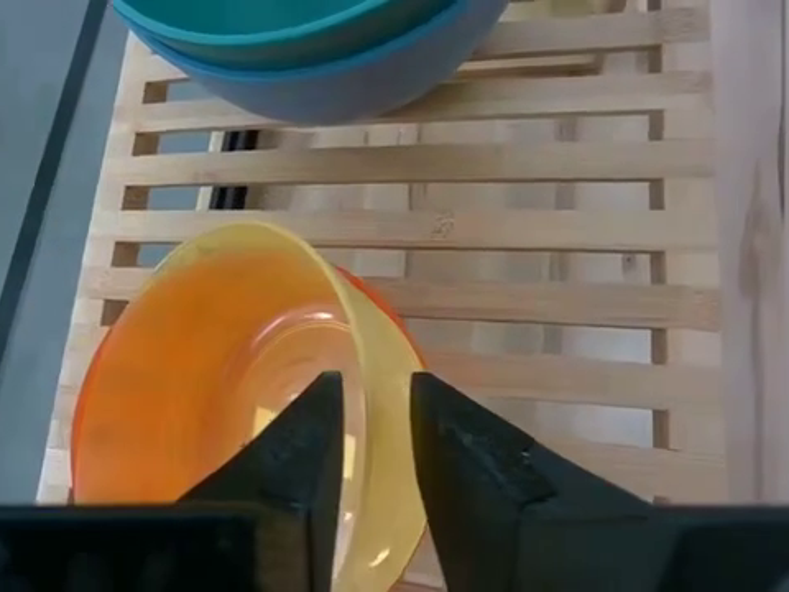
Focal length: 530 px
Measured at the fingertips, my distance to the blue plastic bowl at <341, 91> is 9 cm.
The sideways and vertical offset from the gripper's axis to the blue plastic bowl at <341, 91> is 1 cm left and 6 cm up.
